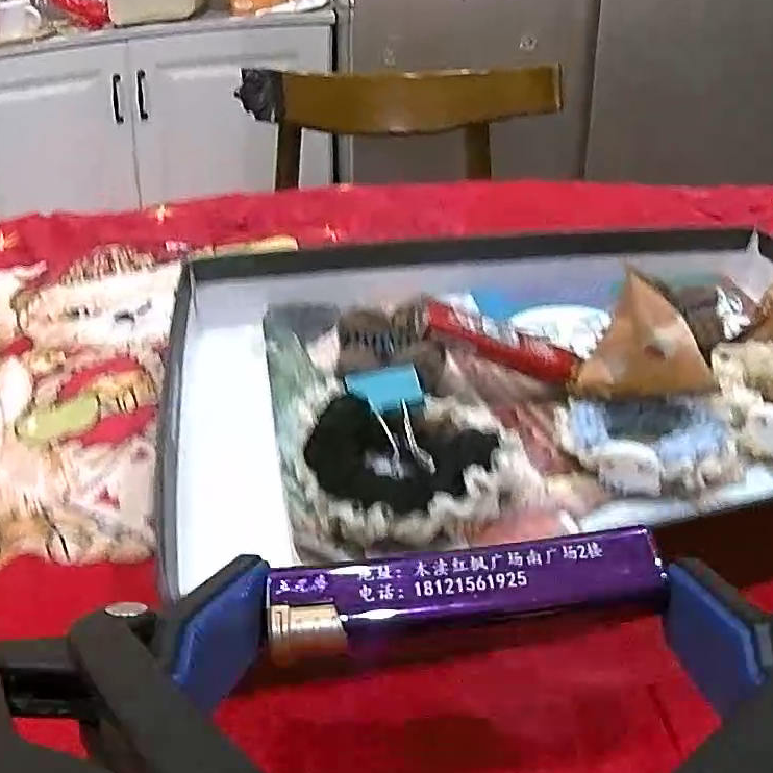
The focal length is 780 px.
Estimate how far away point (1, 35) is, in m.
1.443
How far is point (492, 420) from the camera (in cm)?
31.1
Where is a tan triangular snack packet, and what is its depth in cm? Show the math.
Pixel: (647, 352)
Opposite edges: (605, 331), (717, 387)
Size in pixels = sqrt((717 - 605)^2 + (387 - 331)^2) = 125 px
True size ≈ 4.9 cm
Distance from the camera = focal length * true size / size in pixels = 780 * 4.9 / 125 = 30.6 cm
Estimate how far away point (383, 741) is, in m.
0.193
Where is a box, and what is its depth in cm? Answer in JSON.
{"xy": [224, 493], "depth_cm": 26.1}
